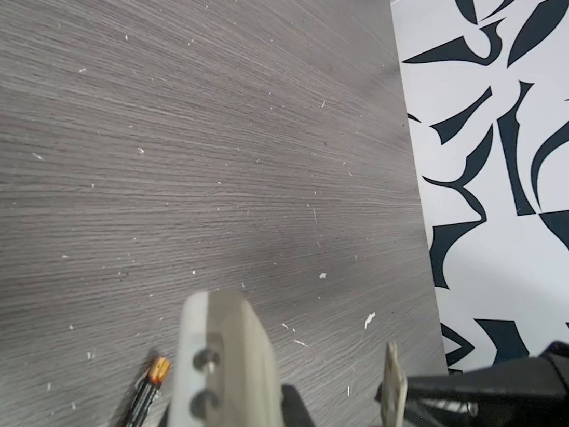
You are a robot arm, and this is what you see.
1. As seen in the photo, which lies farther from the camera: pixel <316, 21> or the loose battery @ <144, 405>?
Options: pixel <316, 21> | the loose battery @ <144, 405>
pixel <316, 21>
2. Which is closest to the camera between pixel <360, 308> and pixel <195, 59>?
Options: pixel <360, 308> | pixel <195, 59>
pixel <195, 59>
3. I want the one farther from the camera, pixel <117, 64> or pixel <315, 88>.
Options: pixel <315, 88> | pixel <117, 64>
pixel <315, 88>
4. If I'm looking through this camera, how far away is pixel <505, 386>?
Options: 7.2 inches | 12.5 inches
7.2 inches
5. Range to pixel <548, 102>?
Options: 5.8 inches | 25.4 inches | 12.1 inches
25.4 inches
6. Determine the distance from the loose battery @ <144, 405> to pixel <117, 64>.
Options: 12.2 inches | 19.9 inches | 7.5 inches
7.5 inches
